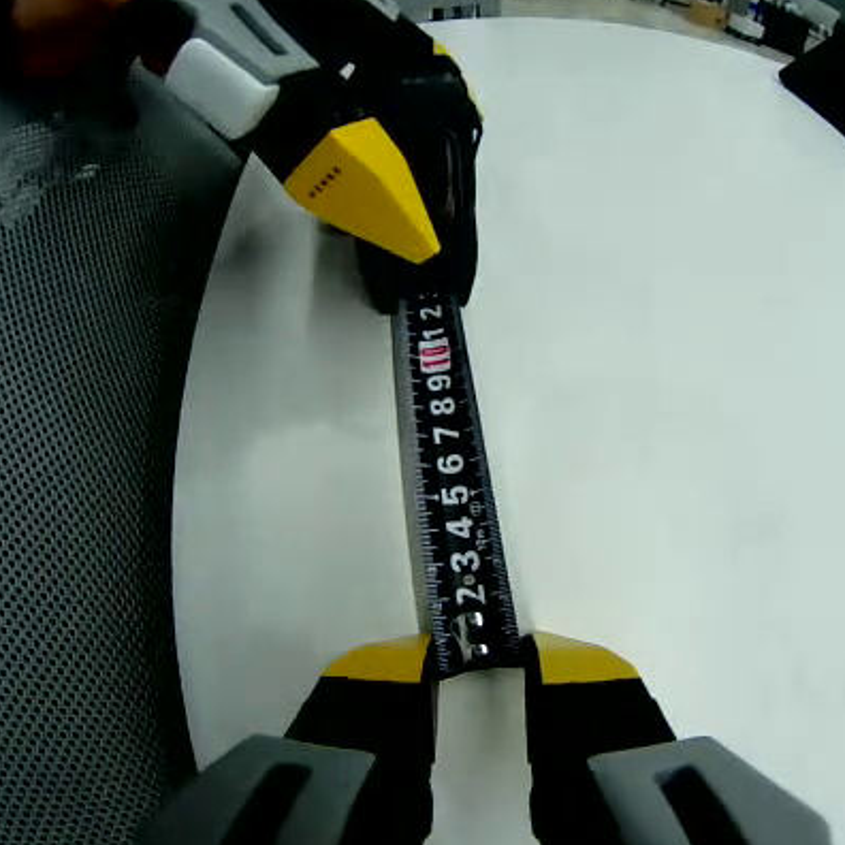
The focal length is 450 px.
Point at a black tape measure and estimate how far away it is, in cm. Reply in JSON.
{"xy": [466, 587], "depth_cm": 12.2}
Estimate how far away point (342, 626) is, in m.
0.129
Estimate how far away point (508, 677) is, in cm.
12.0
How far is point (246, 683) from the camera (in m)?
0.119
